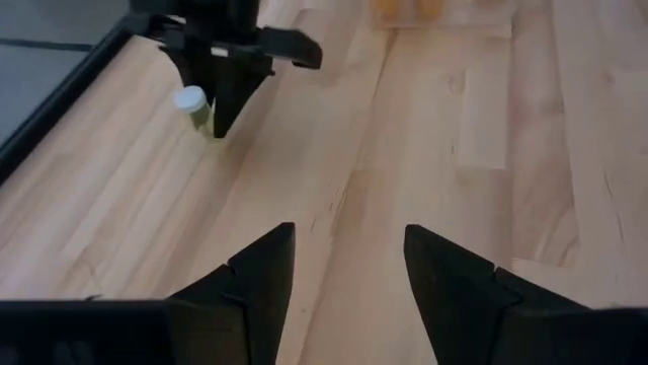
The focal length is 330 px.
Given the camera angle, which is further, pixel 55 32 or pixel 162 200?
pixel 55 32

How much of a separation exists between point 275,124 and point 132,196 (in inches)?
6.48

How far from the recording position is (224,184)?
324 mm

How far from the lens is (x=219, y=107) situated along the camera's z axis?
0.949ft

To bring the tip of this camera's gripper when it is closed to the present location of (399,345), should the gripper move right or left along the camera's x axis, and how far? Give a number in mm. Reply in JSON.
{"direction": "right", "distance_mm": 41}

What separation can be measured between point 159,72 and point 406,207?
0.374 meters

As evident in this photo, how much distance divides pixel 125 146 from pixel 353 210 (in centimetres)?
27.4

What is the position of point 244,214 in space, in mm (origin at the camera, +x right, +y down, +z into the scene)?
(-75, 26, 303)

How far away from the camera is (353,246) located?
0.272 metres

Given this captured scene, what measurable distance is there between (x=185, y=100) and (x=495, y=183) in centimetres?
27.4

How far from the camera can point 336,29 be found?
0.435m

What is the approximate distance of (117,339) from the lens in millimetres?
35

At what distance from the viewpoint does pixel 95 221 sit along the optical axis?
0.321 meters

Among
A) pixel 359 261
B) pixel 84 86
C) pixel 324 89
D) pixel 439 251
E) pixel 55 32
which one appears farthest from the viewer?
pixel 55 32

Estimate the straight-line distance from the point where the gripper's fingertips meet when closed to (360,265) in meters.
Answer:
0.161

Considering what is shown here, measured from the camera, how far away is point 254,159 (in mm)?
336

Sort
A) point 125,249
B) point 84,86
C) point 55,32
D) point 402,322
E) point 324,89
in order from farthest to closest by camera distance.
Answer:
point 55,32 → point 84,86 → point 324,89 → point 125,249 → point 402,322

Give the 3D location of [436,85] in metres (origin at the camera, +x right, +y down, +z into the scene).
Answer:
(0.121, -0.109, 0.355)

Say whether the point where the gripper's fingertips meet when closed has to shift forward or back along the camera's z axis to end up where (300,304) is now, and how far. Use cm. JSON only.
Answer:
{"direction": "forward", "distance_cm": 14.3}

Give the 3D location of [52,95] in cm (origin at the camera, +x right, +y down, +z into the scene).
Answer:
(-35.5, -11.7, 42.1)

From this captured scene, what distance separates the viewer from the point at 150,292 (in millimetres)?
274

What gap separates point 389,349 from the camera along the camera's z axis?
0.228 m

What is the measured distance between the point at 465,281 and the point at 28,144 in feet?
1.647

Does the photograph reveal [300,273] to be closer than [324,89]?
Yes

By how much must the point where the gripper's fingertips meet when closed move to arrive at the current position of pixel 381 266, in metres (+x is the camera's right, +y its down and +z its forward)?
(0.034, 0.044, 0.151)

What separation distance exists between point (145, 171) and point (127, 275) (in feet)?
0.372

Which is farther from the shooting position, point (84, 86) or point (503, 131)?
point (84, 86)
